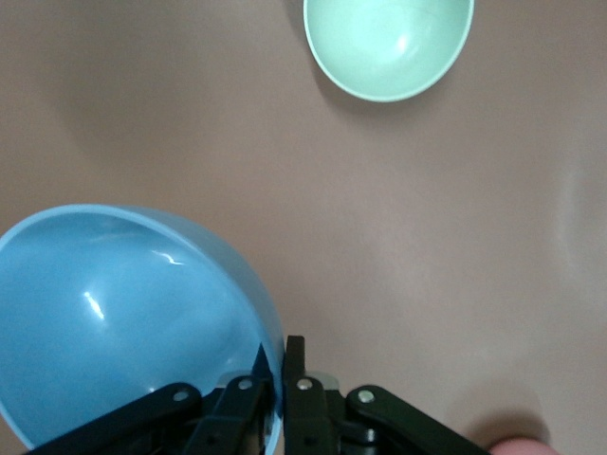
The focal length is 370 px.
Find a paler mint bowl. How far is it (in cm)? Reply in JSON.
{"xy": [390, 43], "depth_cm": 34.0}
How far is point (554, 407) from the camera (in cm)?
51.3
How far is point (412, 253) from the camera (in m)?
0.421
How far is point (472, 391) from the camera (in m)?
0.498
